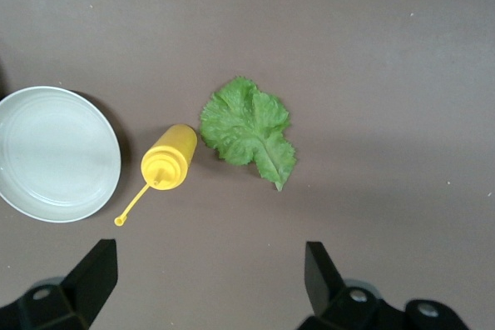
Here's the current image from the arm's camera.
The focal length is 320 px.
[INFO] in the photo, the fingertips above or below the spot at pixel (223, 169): Below.
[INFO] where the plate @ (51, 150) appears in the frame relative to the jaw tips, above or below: Above.
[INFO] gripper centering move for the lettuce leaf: 2.7 centimetres to the right and 4.0 centimetres up.
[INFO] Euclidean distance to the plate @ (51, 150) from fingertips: 40.0 centimetres.
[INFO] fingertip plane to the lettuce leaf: 29.1 centimetres.
